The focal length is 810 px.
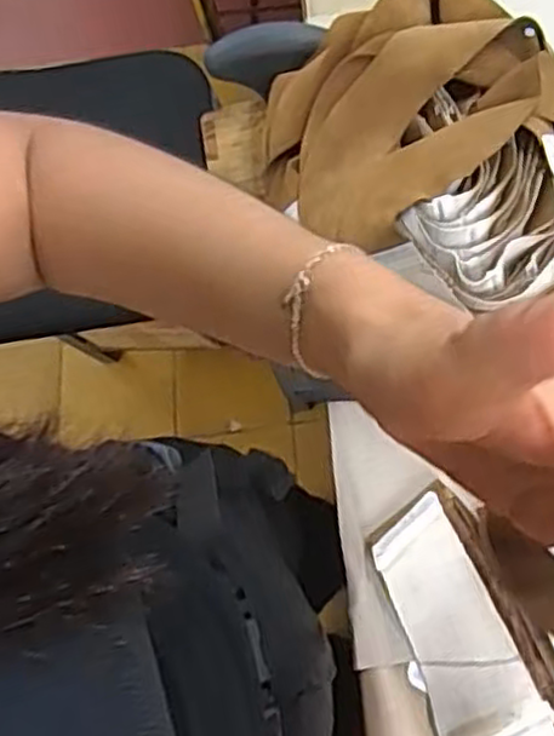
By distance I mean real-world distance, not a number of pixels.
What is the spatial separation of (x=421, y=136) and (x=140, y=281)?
1.241ft

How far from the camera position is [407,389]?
0.199m

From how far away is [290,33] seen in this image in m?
0.708

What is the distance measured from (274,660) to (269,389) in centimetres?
96.5

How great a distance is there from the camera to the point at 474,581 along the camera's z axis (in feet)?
1.995

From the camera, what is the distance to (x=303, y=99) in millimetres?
661

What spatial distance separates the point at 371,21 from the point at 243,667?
0.489 meters

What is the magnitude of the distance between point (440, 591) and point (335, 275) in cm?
42.9

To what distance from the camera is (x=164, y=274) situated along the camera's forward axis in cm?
30.3

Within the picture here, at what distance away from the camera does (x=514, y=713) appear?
0.567 m

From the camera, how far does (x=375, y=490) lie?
66.1 cm

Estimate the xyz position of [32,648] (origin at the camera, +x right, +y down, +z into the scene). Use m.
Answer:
(-0.064, 0.076, 0.258)

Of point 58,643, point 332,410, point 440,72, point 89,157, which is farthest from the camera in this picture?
point 332,410

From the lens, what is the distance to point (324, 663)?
0.496 m

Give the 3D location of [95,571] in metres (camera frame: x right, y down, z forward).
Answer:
(-0.053, 0.061, 0.279)

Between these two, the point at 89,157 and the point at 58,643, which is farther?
the point at 89,157

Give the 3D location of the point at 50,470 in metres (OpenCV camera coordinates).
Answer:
(-0.067, 0.030, 0.278)

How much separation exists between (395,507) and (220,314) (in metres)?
0.395

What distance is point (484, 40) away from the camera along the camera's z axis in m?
0.607

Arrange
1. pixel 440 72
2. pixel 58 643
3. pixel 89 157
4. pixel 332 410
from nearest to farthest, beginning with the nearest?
pixel 58 643 < pixel 89 157 < pixel 440 72 < pixel 332 410

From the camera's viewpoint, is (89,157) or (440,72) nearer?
(89,157)

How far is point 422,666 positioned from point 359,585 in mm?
74

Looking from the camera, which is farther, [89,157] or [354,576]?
[354,576]
